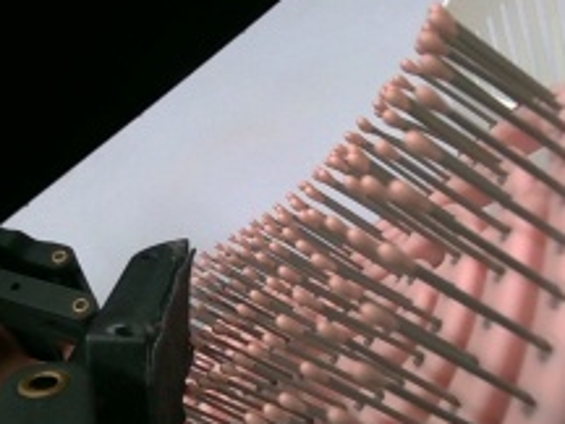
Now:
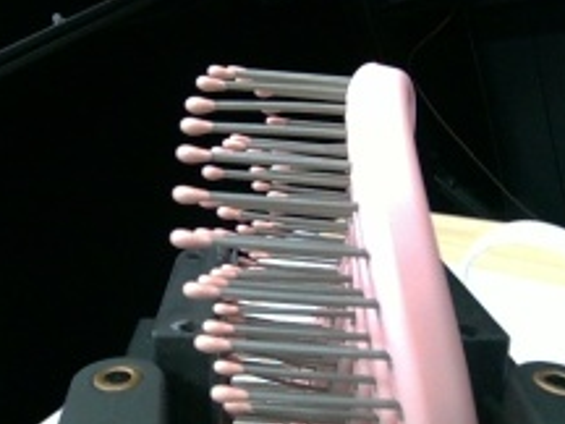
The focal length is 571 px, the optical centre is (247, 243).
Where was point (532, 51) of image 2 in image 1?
out of view
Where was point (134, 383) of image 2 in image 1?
on the gripper
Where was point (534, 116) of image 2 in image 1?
out of view
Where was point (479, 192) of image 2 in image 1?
out of view
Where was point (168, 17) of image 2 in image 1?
out of view
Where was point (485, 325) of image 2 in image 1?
on the gripper
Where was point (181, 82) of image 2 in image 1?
out of view
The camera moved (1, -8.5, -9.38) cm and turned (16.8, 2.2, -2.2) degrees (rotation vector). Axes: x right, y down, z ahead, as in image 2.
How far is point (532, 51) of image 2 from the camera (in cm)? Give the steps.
Match in image 1: out of view, so can't triangulate
Depth by eye ≈ 118.2 cm
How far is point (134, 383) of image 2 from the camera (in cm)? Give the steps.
Match in image 1: it moves with the camera, so can't triangulate
Depth by eye ≈ 7.0 cm
